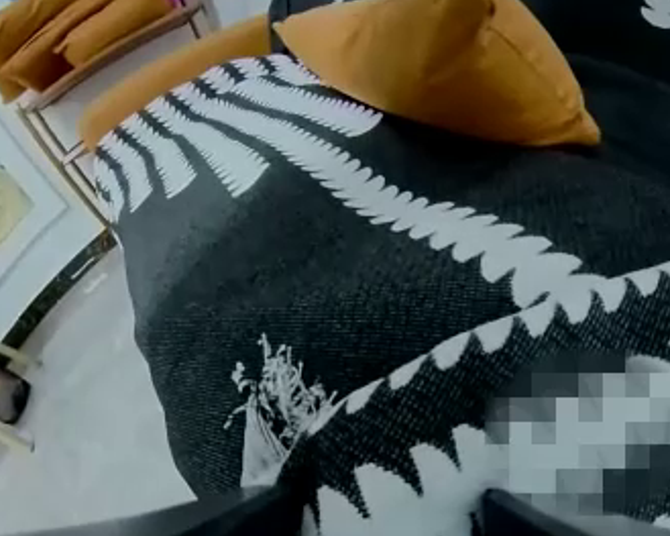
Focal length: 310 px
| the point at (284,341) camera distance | 151 mm. |
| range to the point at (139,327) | 247 mm. |
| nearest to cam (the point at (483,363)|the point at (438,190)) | The point at (483,363). |
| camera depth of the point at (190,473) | 142 mm. |
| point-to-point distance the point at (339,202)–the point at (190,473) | 203 mm. |
